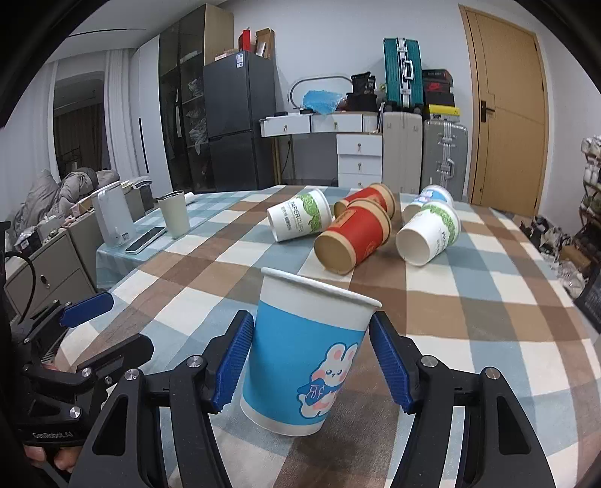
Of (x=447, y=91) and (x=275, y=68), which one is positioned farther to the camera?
(x=275, y=68)

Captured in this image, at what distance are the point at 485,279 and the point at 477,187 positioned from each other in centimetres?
218.6

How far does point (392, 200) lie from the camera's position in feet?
1.160

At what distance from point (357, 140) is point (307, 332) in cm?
173.7

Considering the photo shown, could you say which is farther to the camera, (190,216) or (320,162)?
(320,162)

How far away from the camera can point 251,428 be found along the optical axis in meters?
0.124

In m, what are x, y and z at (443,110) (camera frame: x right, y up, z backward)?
(0.995, 1.126, -1.247)

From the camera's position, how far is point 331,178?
214.6 cm

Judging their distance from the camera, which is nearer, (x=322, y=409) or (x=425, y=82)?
(x=322, y=409)

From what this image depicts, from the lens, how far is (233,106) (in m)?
1.598

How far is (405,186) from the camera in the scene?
1.585m

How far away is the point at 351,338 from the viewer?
104mm

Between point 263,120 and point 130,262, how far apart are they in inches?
63.99

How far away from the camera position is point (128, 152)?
2127 mm

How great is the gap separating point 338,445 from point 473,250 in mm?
336

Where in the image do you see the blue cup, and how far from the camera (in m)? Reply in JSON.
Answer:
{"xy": [305, 352], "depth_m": 0.098}

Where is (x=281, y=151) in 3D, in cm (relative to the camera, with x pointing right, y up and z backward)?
(-29.9, 109.7, -214.0)

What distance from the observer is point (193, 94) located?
170.2 centimetres
